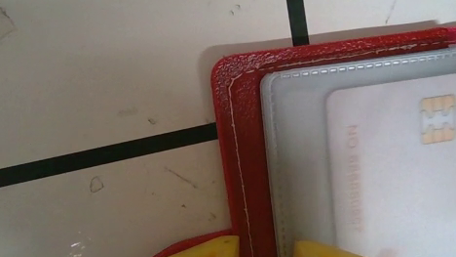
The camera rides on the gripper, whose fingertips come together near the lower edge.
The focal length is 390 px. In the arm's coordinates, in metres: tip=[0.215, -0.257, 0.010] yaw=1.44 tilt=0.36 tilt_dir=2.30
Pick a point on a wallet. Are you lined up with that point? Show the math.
Wallet: at (231, 124)
Where the gripper would land: (269, 256)
Gap right in the picture ≈ -0.008 m
Gap up in the picture ≈ 0.033 m
Picture right, in the arm's axes = (cos(yaw), sin(yaw)) = (cos(1.44), sin(1.44)) = (0.130, 0.991)
Picture up, in the arm's axes = (-sin(yaw), cos(yaw)) = (-0.991, 0.130)
Move = gap right * picture right + gap up * picture up = -0.008 * (0.130, 0.991) + 0.033 * (-0.991, 0.130) = (-0.034, -0.004) m
Goal = tip + move = (0.215, -0.257) + (-0.034, -0.004) = (0.181, -0.261) m
Distance to move = sqrt((-0.034)^2 + (-0.004)^2) = 0.034 m
Lined up (within 0.02 m)? 0.034 >= 0.02, so no
